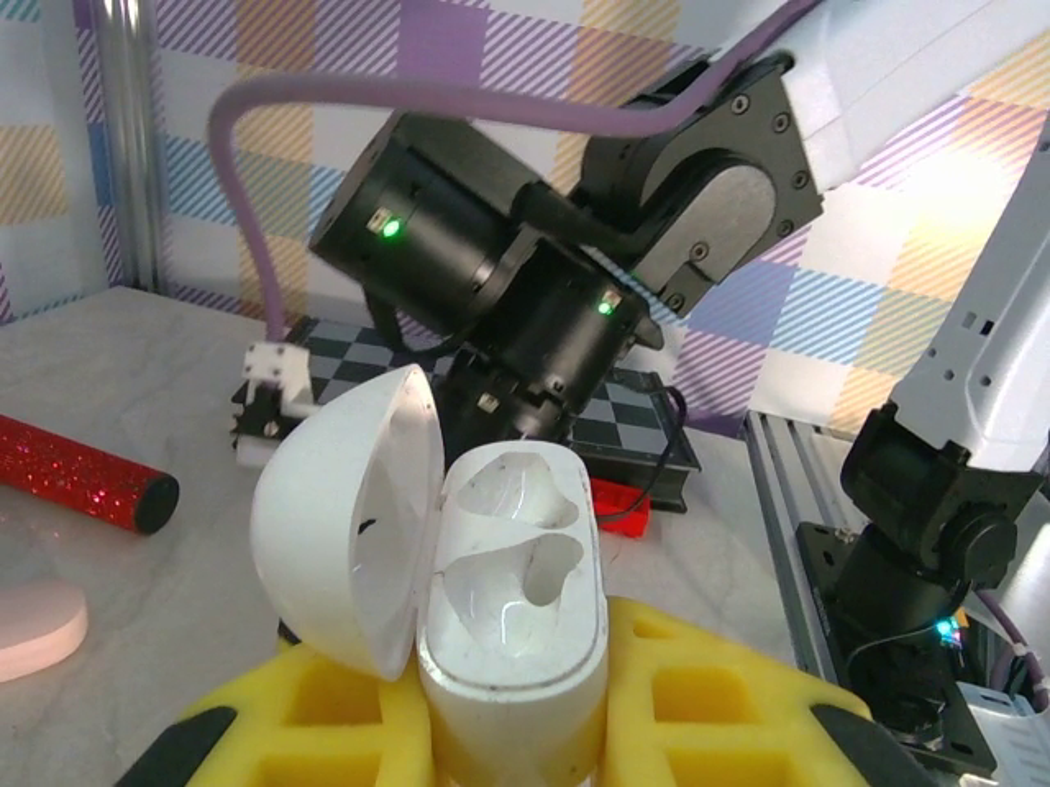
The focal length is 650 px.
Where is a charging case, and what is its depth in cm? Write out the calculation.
Position in the image: (384, 556)
Endpoints: (304, 423), (603, 699)
Span in pixels = sqrt((603 - 304)^2 + (699 - 423)^2) = 407 px
Actual span ≈ 4.3 cm
Distance from the camera = focal length * actual span / span in pixels = 650 * 4.3 / 407 = 6.9 cm
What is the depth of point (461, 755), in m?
0.065
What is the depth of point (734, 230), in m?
0.215
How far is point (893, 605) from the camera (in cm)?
38.3
